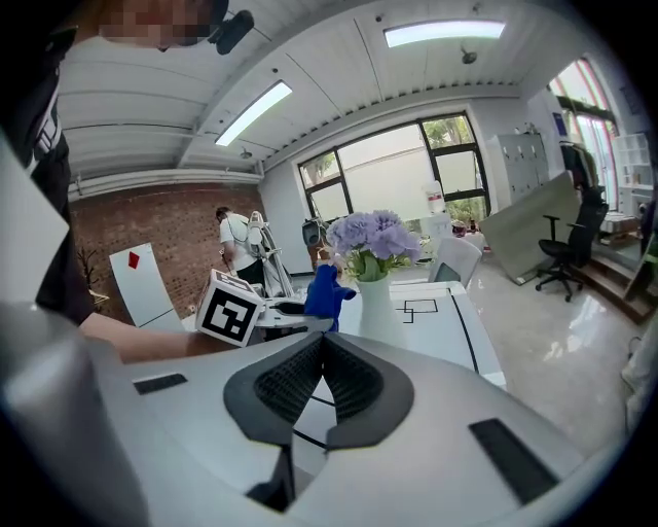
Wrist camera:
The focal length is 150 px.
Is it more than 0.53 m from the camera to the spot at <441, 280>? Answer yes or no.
yes
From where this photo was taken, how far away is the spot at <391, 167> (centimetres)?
roughly 258.3 cm
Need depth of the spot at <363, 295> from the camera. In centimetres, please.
roughly 24.7 cm
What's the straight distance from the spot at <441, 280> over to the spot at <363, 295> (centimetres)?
roughly 82.4 cm
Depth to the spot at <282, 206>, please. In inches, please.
roughly 138.5 in
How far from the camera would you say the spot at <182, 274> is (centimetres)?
roughly 203.3 cm
